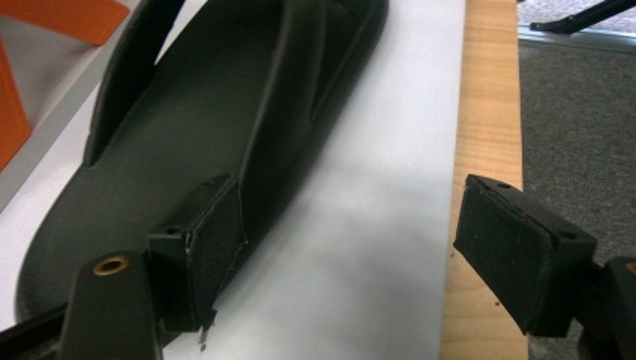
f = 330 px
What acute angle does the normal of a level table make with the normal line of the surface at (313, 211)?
roughly 0°
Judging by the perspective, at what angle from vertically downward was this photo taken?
roughly 28°
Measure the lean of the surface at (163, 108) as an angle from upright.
roughly 83°
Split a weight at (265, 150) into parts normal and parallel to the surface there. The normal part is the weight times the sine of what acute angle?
roughly 33°
